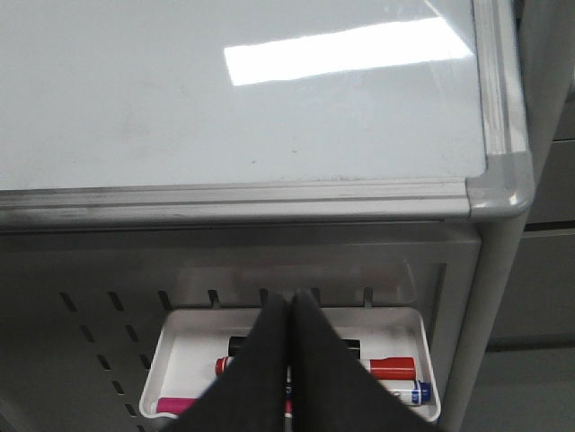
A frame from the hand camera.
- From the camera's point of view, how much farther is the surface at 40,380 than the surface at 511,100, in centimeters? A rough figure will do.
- About 21 cm
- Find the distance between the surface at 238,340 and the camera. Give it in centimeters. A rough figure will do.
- About 35 cm
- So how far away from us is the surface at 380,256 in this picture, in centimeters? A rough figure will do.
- About 30 cm
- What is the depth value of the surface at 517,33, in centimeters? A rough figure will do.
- About 23 cm
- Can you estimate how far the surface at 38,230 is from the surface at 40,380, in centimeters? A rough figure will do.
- About 27 cm
